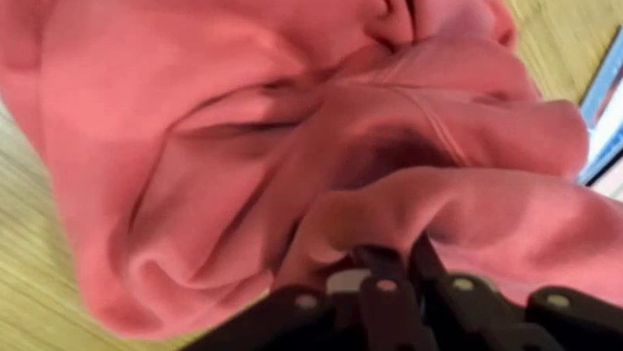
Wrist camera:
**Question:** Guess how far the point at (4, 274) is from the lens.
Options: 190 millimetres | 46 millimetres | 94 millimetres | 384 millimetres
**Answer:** 384 millimetres

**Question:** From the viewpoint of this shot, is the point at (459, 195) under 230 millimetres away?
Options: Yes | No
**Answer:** Yes

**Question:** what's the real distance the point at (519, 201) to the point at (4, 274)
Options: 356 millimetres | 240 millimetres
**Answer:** 356 millimetres

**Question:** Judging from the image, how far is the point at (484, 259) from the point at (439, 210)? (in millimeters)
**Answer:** 21 millimetres

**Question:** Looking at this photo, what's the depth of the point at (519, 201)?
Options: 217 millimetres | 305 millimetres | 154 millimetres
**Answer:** 154 millimetres

